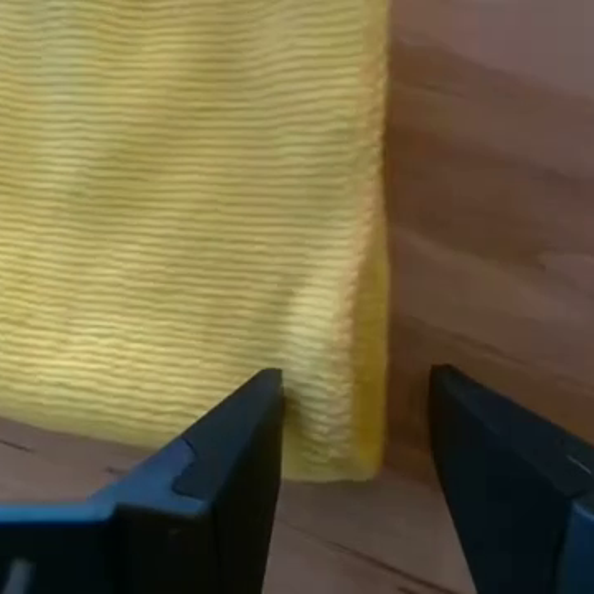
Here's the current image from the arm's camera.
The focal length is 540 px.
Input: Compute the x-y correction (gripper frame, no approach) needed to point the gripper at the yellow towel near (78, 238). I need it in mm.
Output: left 61 mm; up 26 mm
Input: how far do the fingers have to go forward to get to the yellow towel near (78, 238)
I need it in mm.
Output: 21 mm
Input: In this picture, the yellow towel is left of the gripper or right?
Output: left
